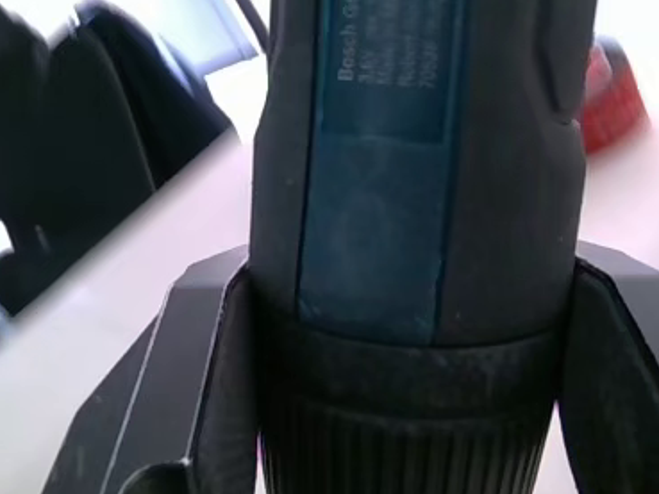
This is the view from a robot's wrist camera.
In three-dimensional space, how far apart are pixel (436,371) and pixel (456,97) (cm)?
2.9 cm
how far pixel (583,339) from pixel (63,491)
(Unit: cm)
5.5 cm
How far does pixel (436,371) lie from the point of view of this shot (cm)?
7.5 cm
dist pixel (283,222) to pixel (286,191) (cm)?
0.3 cm
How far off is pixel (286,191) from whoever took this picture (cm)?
7.7 cm
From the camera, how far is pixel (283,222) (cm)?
7.8 cm
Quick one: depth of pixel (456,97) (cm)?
6.7 cm
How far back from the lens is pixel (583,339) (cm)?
7.7 cm
